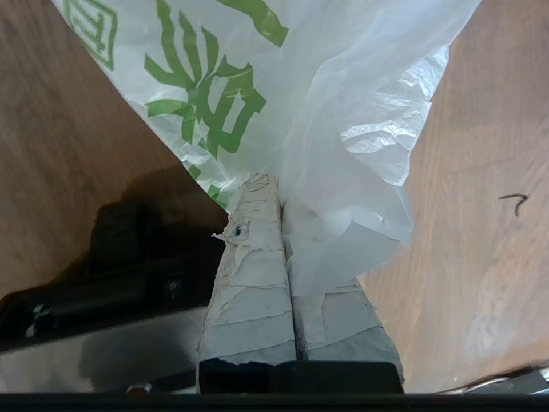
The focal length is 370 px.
Of the spot at pixel x=115, y=351 and the spot at pixel x=48, y=114, the camera is closer to the spot at pixel x=115, y=351.
The spot at pixel x=136, y=286 appears at a camera distance of 14.2 inches.
Along the camera's viewing axis, the spot at pixel x=42, y=152 is 19.0 inches out.
When the spot at pixel x=542, y=249 and the spot at pixel x=495, y=41 are compared by distance to the camera, the closer is the spot at pixel x=495, y=41.
The depth at the spot at pixel x=463, y=61 is 21.2 inches.
The 3D distance between the spot at pixel x=115, y=351 and the spot at pixel x=136, y=286 comes to 2.5 inches.
